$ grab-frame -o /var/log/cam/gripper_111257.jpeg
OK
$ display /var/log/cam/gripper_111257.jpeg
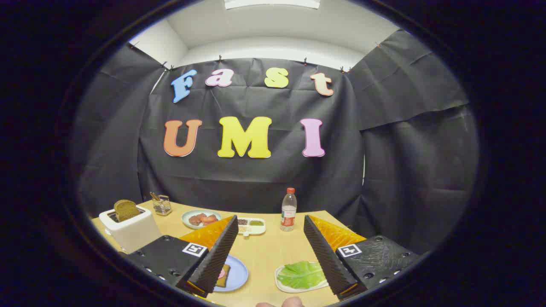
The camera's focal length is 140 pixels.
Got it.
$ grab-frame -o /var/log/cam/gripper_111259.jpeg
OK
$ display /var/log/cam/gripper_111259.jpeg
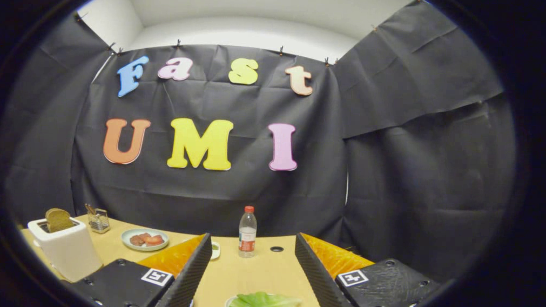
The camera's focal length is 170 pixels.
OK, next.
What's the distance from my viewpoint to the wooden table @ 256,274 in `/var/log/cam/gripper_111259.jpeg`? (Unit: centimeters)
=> 39.5 cm.
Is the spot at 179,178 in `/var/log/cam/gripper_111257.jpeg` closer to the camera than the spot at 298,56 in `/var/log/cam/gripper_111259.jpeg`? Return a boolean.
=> True
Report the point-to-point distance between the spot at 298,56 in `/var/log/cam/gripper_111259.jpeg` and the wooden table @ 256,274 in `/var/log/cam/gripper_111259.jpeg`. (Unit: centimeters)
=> 152.9 cm.
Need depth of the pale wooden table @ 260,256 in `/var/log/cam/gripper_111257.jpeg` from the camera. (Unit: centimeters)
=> 31.7 cm.
